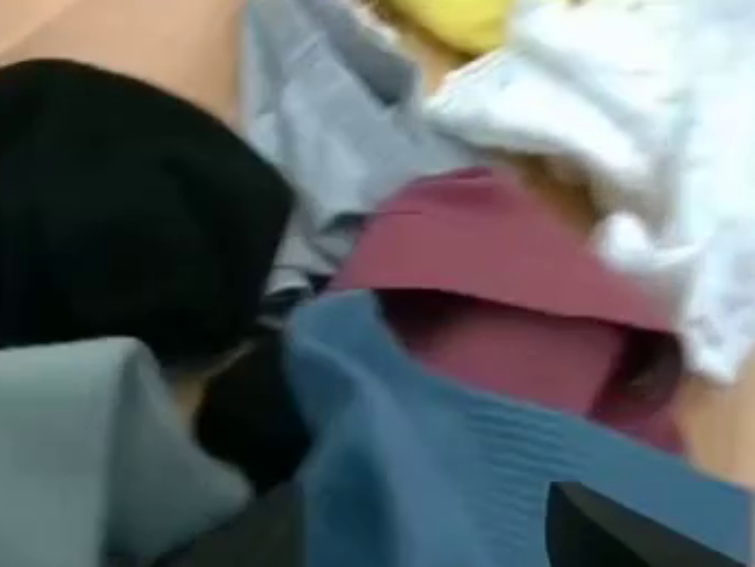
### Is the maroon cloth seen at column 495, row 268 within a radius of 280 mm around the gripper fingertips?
yes

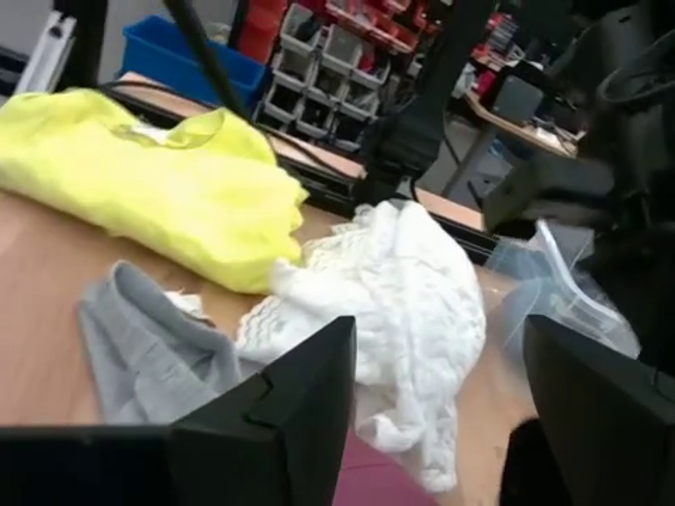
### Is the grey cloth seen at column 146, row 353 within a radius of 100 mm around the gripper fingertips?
no

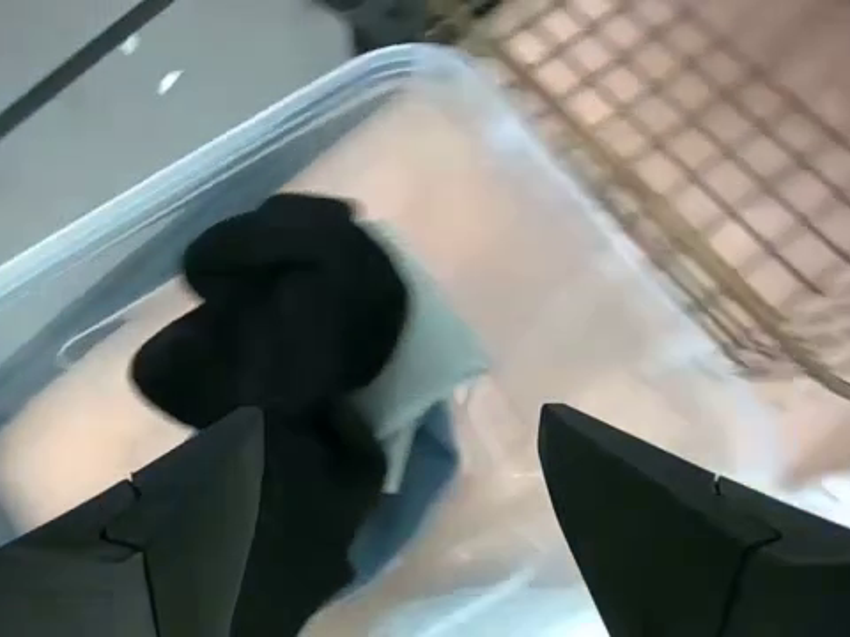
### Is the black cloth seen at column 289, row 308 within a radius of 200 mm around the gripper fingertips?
yes

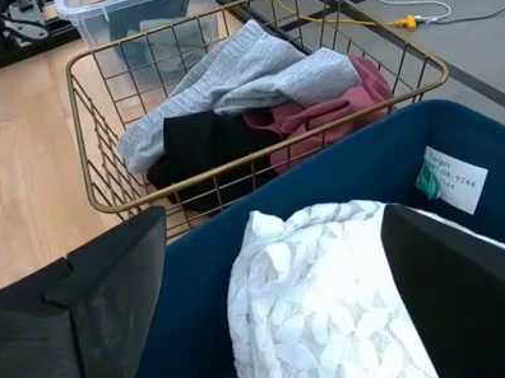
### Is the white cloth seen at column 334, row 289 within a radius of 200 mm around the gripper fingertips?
yes

